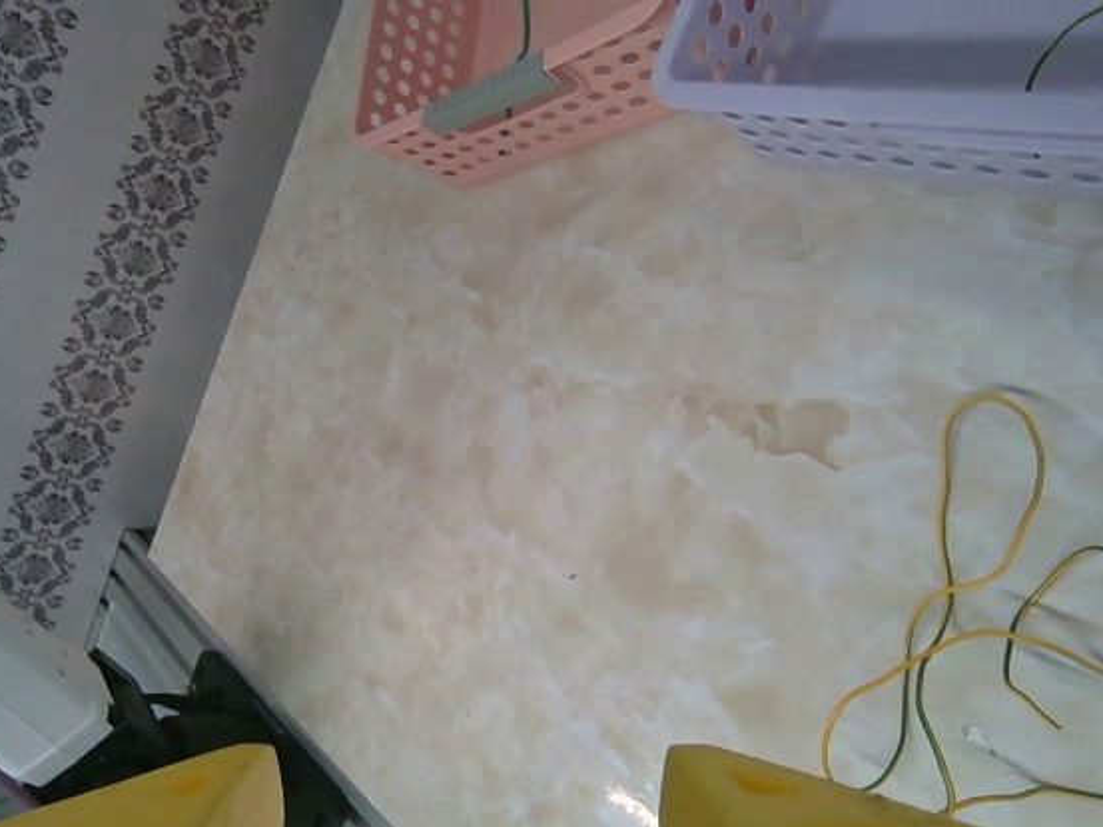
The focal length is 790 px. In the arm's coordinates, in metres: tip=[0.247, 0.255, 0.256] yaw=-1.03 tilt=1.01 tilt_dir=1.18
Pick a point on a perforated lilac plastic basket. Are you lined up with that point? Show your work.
Perforated lilac plastic basket: at (774, 58)
Where the gripper would land if lowered straight down: (968, 743)
Offset right in the image ~ -0.019 m
Offset up in the image ~ 0.282 m
Image right, in the arm's axes = (cos(yaw), sin(yaw)) = (cos(-1.03), sin(-1.03)) = (0.515, -0.857)
Image up, in the arm's axes = (-sin(yaw), cos(yaw)) = (0.857, 0.515)
Move = offset right * image right + offset up * image up = -0.019 * (0.515, -0.857) + 0.282 * (0.857, 0.515) = (0.232, 0.162) m
Target = tip + move = (0.247, 0.255) + (0.232, 0.162) = (0.479, 0.417) m
Distance to move = sqrt(0.232**2 + 0.162**2) = 0.283 m
Lined up (within 0.02 m)? 0.283 >= 0.02, so no
